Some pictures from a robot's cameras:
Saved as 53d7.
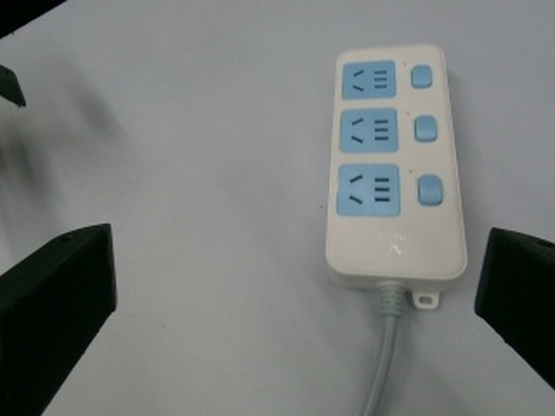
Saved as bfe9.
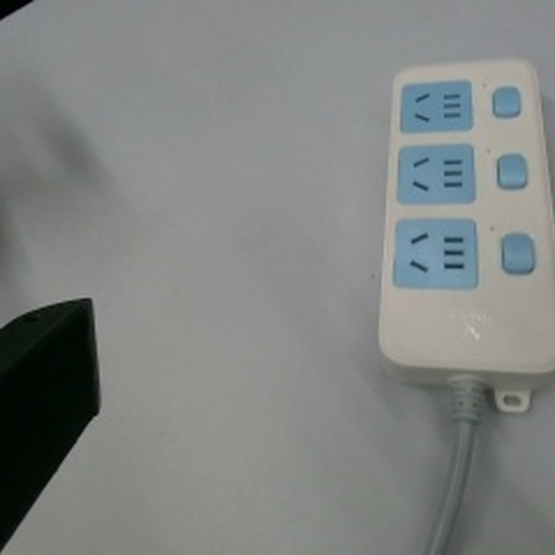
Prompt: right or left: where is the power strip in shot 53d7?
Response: right

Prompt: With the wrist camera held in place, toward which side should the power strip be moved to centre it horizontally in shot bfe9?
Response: left

